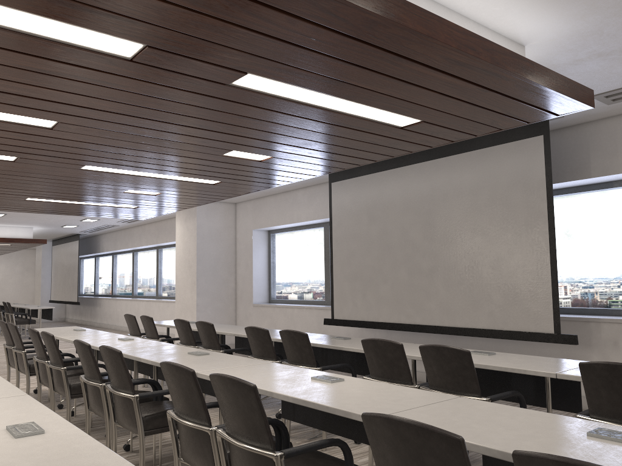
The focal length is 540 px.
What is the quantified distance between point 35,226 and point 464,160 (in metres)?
12.5

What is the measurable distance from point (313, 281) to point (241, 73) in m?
6.86

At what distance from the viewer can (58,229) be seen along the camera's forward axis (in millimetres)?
15528

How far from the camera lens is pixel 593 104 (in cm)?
361

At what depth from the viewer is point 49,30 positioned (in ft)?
7.94

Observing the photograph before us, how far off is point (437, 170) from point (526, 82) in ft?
10.3

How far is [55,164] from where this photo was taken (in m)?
5.07

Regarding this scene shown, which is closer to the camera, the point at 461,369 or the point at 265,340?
the point at 461,369

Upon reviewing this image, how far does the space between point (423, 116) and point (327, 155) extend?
1275mm

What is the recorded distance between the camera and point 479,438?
185cm

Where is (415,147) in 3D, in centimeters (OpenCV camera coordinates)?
(89, -74, 461)

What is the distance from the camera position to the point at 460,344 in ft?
21.8

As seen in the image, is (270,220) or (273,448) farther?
(270,220)

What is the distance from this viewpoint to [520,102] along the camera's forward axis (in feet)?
11.4

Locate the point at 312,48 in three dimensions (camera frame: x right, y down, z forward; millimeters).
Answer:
(7, -902, 2624)

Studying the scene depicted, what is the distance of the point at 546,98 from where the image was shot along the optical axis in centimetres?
341

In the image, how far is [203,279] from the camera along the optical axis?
10305 mm

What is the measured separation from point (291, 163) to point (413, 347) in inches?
81.3

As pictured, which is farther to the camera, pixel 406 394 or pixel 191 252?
pixel 191 252

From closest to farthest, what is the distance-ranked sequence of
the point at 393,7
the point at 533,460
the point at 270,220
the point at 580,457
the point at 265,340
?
the point at 533,460, the point at 580,457, the point at 393,7, the point at 265,340, the point at 270,220

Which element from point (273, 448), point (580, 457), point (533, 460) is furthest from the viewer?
point (273, 448)

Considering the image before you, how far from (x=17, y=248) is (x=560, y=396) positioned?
16575 mm

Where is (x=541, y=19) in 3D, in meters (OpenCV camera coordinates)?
(1.43, -1.33, 3.34)
